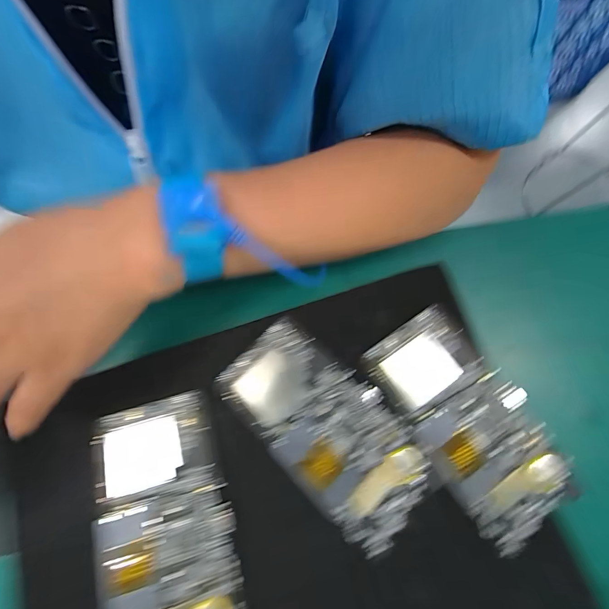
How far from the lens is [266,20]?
0.490 ft

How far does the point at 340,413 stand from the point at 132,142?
206mm

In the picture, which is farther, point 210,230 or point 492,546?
point 492,546

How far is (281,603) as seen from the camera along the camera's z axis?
7.71 inches

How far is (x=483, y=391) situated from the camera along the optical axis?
0.734ft

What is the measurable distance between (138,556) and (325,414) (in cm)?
14.3

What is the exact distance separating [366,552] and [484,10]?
298 millimetres

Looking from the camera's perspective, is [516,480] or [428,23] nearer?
[428,23]

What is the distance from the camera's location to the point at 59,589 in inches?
8.12

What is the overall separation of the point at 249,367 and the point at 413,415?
122 millimetres

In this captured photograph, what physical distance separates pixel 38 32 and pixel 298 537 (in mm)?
288

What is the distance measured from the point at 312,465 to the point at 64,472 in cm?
17.9

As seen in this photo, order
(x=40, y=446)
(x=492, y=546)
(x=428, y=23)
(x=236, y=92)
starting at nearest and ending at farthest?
1. (x=428, y=23)
2. (x=236, y=92)
3. (x=492, y=546)
4. (x=40, y=446)

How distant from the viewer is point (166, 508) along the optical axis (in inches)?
7.97

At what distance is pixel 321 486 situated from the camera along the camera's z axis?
205 millimetres

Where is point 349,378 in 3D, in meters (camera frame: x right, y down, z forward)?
(0.033, 0.054, 0.225)

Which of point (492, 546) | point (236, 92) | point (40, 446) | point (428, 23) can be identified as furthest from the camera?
point (40, 446)

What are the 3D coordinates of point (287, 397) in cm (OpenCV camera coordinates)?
(-1.2, 6.6, 22.1)

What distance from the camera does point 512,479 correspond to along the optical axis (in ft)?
0.685

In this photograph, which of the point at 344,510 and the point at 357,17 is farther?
the point at 344,510

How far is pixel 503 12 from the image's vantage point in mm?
132

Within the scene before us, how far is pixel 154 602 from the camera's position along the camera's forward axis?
0.189 meters

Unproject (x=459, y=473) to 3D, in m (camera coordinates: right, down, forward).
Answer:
(0.104, 0.113, 0.205)
